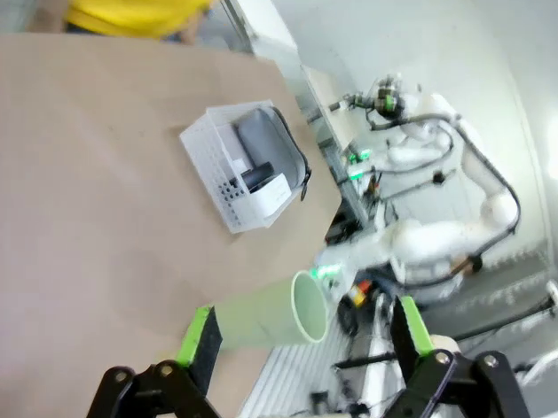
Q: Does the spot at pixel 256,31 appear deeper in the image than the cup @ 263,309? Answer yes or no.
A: Yes
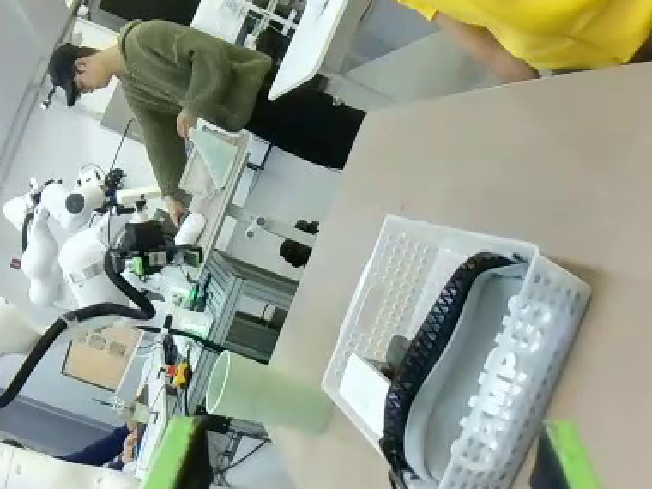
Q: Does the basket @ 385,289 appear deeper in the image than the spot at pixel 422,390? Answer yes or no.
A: Yes
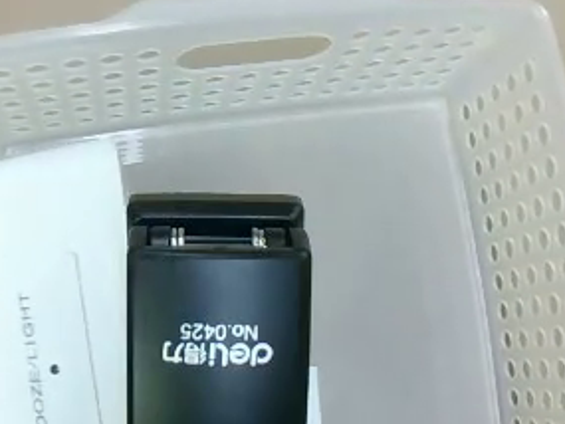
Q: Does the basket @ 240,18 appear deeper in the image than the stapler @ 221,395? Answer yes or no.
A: Yes
